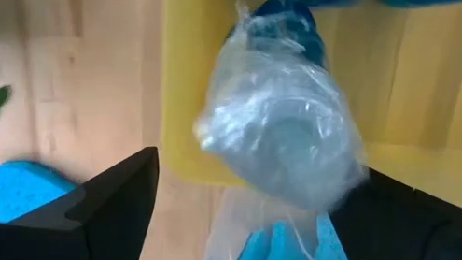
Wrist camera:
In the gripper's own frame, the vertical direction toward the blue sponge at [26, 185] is down.
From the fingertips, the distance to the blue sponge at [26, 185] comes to 211 millimetres.
